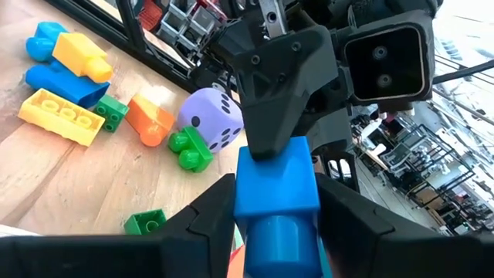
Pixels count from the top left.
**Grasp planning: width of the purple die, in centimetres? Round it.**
9

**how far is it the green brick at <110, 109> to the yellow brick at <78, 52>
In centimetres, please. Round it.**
7

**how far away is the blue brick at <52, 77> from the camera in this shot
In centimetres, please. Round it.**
25

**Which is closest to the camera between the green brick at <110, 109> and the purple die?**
green brick

